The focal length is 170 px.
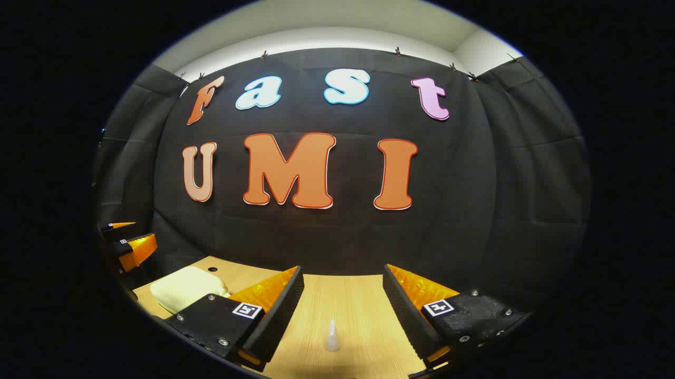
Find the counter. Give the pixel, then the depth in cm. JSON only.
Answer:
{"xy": [359, 295], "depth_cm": 52.9}

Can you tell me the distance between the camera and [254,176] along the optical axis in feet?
1.90

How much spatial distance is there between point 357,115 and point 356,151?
161mm

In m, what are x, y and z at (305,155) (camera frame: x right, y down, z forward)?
(-0.117, -0.156, 0.574)

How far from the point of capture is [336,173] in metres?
0.59

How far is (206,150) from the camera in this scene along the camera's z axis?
21.16 inches

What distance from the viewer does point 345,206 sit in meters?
0.62

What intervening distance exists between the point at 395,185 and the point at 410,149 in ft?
0.56

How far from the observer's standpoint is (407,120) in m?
0.58

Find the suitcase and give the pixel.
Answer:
(186, 287)

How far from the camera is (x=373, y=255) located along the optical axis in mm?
669

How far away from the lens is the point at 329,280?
2.099ft

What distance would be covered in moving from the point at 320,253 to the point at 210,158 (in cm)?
66.5

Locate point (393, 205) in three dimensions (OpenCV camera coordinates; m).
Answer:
(0.213, 0.047, 0.627)

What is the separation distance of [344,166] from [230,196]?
0.48 metres

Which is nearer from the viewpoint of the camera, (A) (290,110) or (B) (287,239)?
(A) (290,110)

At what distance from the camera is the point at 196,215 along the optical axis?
0.60 m
